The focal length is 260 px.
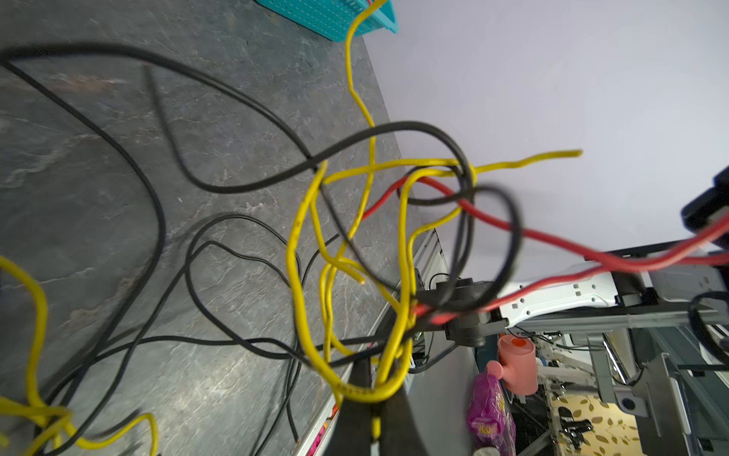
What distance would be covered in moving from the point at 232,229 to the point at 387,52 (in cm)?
57.7

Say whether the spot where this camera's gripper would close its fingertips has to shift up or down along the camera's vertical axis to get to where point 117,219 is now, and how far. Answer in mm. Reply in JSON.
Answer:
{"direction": "up", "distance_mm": 54}

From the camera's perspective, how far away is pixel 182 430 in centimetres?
16.3

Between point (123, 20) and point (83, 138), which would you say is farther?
point (123, 20)

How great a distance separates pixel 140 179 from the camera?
17.3cm

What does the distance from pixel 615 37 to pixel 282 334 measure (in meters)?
0.715

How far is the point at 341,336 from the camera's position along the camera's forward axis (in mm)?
304

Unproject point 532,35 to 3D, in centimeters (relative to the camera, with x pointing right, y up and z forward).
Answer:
(32.6, 35.2, 51.2)

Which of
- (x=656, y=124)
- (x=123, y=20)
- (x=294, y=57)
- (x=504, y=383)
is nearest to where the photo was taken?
(x=123, y=20)

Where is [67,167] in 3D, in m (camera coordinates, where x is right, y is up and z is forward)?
(-0.171, 0.030, 0.145)

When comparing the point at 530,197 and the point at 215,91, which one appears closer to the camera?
the point at 215,91

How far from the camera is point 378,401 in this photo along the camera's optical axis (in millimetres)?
69

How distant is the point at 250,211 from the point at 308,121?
0.158m

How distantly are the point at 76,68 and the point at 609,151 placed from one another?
0.769 m

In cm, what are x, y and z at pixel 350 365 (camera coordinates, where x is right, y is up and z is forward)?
(-2.3, -15.9, 31.1)

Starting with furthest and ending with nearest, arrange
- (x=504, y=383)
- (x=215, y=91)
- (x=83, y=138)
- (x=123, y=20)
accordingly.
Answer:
(x=504, y=383) → (x=215, y=91) → (x=123, y=20) → (x=83, y=138)

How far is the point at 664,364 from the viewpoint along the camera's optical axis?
0.499m

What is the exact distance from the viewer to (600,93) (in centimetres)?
50.1

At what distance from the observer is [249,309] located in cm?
21.6

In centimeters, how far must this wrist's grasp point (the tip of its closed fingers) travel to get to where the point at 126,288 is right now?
15.9

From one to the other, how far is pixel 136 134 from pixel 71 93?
0.033 metres

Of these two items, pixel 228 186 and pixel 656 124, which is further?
pixel 656 124

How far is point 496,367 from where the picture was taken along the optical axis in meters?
0.668

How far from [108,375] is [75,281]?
0.052 m

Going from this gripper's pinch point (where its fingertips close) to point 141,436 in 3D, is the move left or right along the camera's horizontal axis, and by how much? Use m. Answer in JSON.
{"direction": "left", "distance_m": 0.130}

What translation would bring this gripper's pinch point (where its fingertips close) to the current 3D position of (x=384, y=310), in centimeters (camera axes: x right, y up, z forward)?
(2.4, -7.3, 30.5)

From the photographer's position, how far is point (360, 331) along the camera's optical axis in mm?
338
